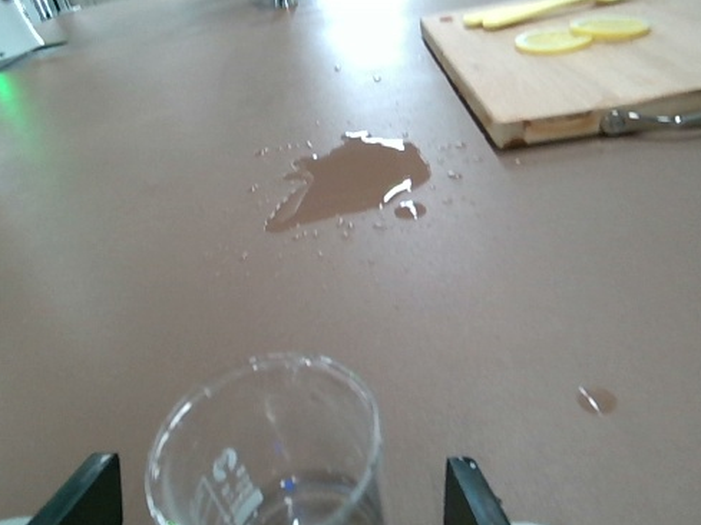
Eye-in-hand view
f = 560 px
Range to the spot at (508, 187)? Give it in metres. Approximately 0.303 m.
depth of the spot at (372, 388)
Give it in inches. Approximately 7.8 in.
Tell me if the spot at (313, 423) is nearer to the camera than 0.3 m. Yes.
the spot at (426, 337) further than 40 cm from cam No.
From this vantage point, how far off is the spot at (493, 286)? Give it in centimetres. Approximately 23.6 cm.
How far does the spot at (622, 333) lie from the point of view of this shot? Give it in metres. Approximately 0.202 m.
